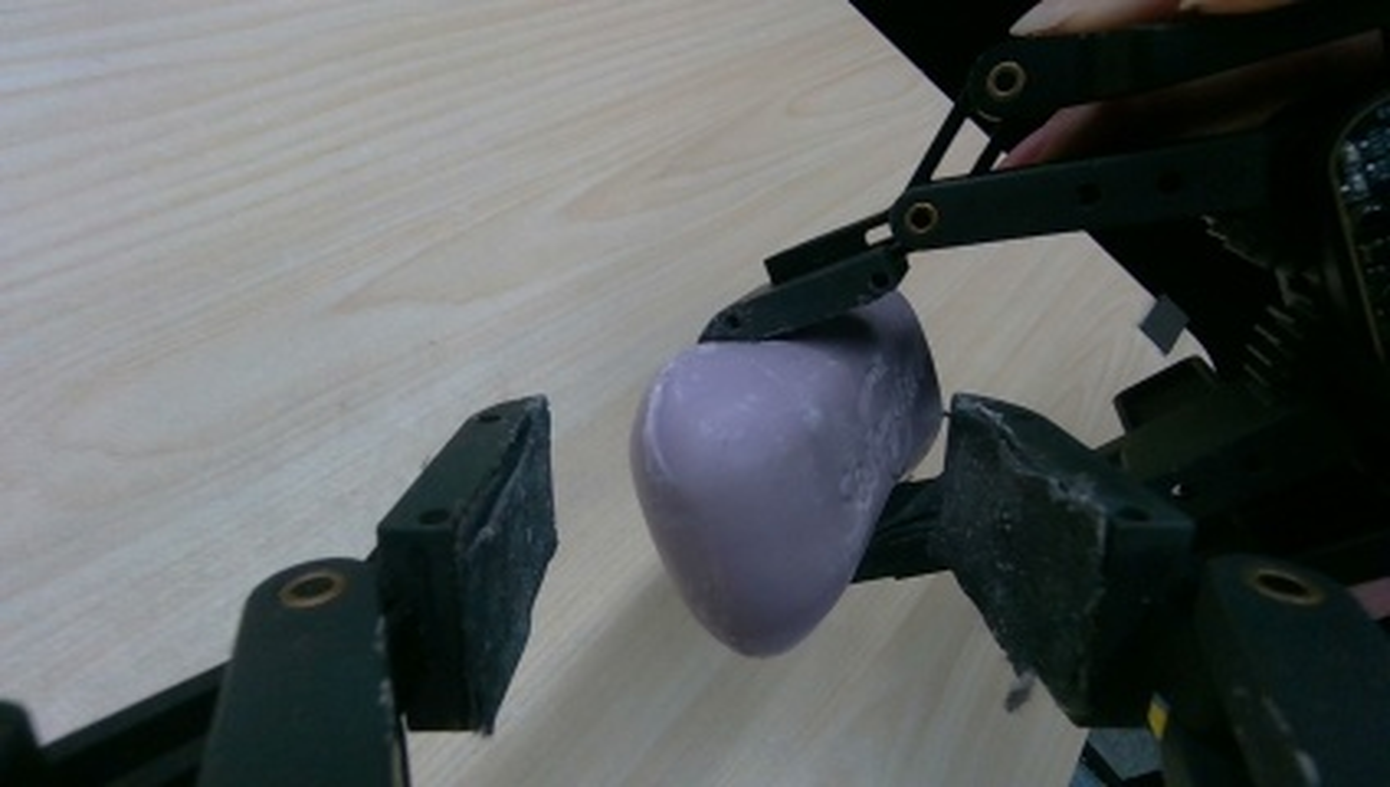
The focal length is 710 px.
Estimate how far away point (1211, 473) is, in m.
0.12
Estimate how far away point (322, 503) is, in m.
0.18
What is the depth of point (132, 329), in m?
0.18
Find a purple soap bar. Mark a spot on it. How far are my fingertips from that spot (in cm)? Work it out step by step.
Where the fingertips would meet: pixel (755, 441), depth ≈ 11.4 cm
Purple soap bar: pixel (785, 427), depth ≈ 11.5 cm
Forward = object depth − fingertip depth = 11.5 − 11.4 = 0.1 cm
Right of the fingertips ≈ 0.5 cm
Down from the fingertips ≈ -0.2 cm
Distance = √(forward² + right² + down²) = √(0.1² + 0.5² + (-0.2)²) = 0.5 cm
